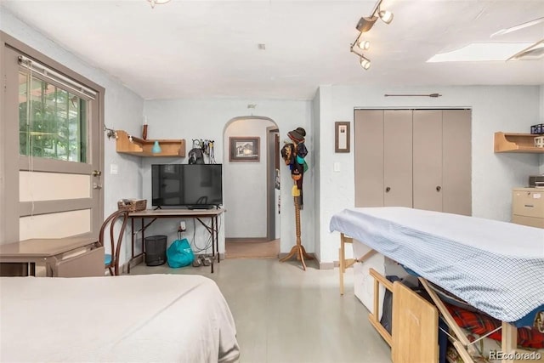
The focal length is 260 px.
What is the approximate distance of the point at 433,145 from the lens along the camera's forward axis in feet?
11.5

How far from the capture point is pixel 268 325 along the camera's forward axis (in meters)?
2.10

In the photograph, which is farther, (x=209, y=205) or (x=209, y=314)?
(x=209, y=205)

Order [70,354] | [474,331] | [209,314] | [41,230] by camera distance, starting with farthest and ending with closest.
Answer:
[41,230]
[474,331]
[209,314]
[70,354]

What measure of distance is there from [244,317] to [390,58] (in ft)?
9.33

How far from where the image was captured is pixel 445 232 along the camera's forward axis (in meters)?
1.29

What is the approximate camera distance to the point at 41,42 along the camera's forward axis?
216 centimetres

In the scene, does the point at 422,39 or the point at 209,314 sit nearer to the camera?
the point at 209,314

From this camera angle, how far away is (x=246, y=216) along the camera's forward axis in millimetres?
5270

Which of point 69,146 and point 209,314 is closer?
point 209,314

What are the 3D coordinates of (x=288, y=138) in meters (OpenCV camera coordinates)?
(0.25, -0.64, 3.95)

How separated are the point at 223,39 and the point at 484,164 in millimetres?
3657

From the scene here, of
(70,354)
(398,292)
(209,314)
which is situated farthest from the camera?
(398,292)

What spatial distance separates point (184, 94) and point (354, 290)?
11.0 ft

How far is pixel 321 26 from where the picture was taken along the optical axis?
207 cm

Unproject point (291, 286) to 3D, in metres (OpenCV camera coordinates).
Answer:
(0.22, 1.16, 2.87)

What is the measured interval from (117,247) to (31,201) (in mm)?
746

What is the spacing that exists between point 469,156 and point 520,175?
0.73 m

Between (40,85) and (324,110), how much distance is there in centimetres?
293

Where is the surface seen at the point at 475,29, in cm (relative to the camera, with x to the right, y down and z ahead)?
(167, -125, 214)

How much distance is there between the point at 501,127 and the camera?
350cm

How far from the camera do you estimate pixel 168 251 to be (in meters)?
3.58

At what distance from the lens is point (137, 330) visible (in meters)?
0.75
